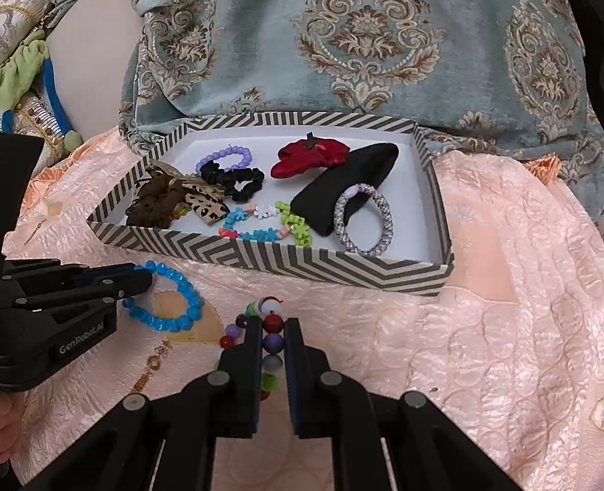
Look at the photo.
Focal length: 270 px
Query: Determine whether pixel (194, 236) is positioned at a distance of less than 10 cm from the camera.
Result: No
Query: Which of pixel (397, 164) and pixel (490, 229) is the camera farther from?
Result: pixel (397, 164)
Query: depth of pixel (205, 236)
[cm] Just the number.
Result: 18.4
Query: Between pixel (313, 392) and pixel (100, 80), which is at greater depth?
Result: pixel (100, 80)
